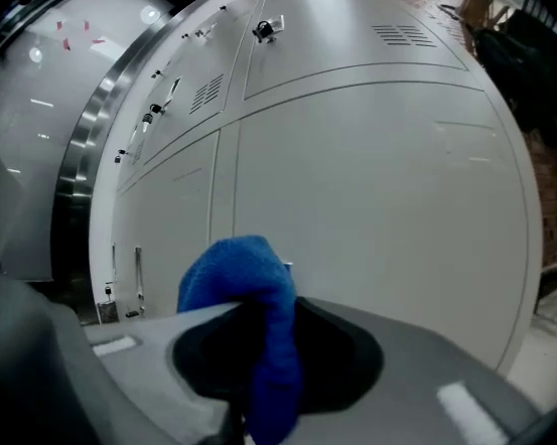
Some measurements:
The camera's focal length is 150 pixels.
### Please determine how far apart the pale door seen at (379,187) and the surface at (255,291) are.
Roughly 10.4 centimetres.

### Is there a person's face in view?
No, there is no face in view.

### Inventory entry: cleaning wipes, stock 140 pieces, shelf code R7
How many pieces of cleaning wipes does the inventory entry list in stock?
The entry lists 140 pieces in stock.

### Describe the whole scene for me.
A gripper with dark tips is holding something soft and blue in front of a large pale cabinet. The cabinet has several doors, some with slotted vents and dark fittings that look like locks. A shiny metallic strip and a grey surface are on the left, and dark items are at the upper right.

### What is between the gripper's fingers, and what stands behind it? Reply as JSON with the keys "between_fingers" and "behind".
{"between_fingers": "blue cloth", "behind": "pale cabinet with doors"}

